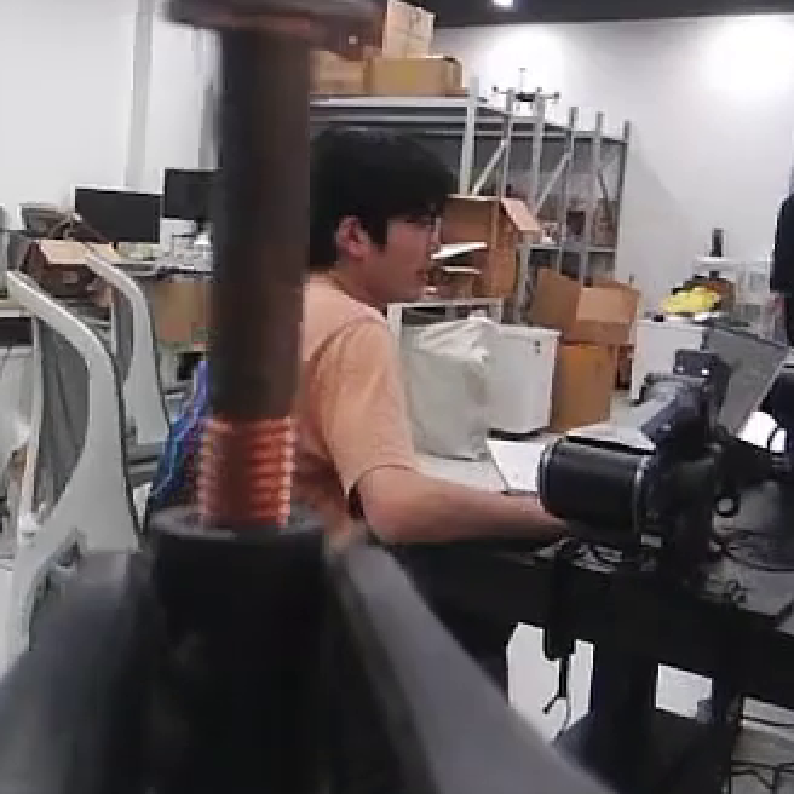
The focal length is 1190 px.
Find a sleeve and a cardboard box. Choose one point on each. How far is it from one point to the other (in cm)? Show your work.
Sleeve: at (359, 383), depth ≈ 149.3 cm
Cardboard box: at (434, 76), depth ≈ 648.5 cm
Offset across the image ≈ 164.1 cm
Depth offset = 648.5 - 149.3 = 499.2 cm
Total distance = √(offset across the image² + depth offset²) = √(164.1² + 499.2²) = 525.5 cm
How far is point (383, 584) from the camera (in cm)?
10.7
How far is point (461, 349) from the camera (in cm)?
527.5
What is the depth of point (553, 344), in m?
5.489
